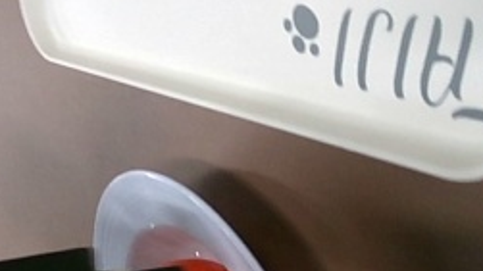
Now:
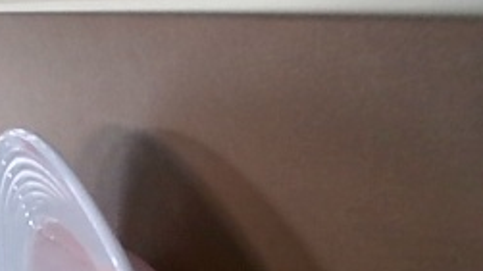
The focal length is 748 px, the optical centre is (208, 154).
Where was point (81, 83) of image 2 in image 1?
[165, 128]
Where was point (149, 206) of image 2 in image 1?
[225, 212]
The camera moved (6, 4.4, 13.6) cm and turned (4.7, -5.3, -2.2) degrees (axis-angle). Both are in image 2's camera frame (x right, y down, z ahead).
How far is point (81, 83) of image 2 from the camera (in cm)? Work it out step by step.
Same point in image 1: (165, 128)
Lens distortion: small
Without the rotation = (165, 128) rotated by (-4.7, 5.3, 2.2) degrees = (234, 189)
Parallax in x = 234 - 81 = 153 px
Pixels from centre = 234 - 208 = 26 px
Depth = (focal length × move right - pixels from centre × move ahead) / parallax = (748 × 6 - 26 × 13.6) / 153 = (4488 - 353.6) / 153 = 4134.4 / 153 = 27.0 cm
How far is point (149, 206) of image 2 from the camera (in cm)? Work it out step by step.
Same point in image 1: (225, 212)
Lens distortion: small
Without the rotation = (225, 212) rotated by (-4.7, 5.3, 2.2) degrees = (292, 277)
Parallax in x = 292 - 149 = 143 px
Pixels from centre = 292 - 208 = 84 px
Depth = (focal length × move right - pixels from centre × move ahead) / parallax = (748 × 6 - 84 × 13.6) / 143 = (4488 - 1142.4) / 143 = 3345.6 / 143 = 23.4 cm
